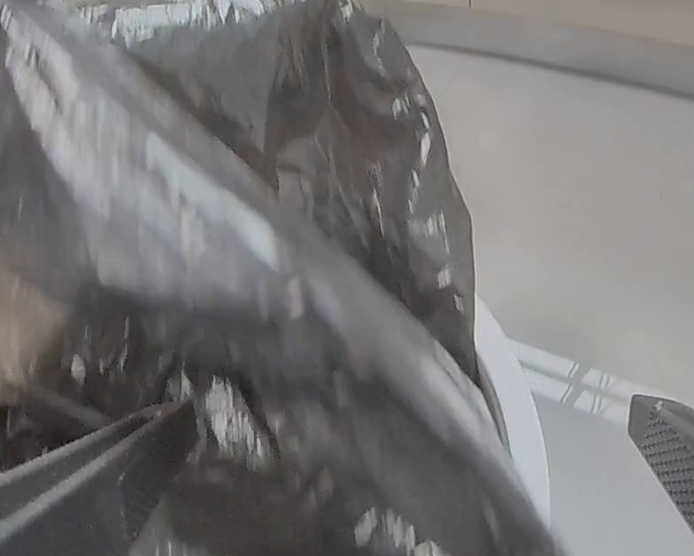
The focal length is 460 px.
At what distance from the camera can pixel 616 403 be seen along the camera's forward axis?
1.153ft

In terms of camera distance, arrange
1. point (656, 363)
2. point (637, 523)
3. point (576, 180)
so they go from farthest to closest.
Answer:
1. point (576, 180)
2. point (656, 363)
3. point (637, 523)

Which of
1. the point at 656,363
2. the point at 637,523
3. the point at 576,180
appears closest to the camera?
the point at 637,523

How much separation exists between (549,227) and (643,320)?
139 mm

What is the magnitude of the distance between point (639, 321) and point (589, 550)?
205 mm

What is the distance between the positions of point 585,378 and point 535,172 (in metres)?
0.255

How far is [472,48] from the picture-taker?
2.186 ft

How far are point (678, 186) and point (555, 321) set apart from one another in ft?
0.783

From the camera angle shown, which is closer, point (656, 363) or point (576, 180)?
point (656, 363)

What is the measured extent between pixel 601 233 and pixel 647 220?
0.059m

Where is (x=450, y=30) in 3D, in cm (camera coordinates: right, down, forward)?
(16.5, -39.9, 66.0)

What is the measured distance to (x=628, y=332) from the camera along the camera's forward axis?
1.241ft

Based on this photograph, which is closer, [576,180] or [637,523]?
[637,523]

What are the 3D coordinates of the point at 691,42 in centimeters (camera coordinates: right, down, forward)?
(41.1, -26.4, 40.2)

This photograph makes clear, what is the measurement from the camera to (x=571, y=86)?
57.4 centimetres

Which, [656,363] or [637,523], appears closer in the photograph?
[637,523]

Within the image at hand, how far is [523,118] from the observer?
55.9 centimetres

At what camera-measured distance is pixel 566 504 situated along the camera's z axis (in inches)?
12.73

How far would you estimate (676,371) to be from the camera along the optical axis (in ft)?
1.137

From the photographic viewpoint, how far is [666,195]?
440 millimetres

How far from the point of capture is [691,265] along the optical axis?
39.1 centimetres

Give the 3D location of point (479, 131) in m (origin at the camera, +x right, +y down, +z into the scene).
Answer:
(0.174, -0.190, 0.565)

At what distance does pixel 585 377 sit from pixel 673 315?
0.110m
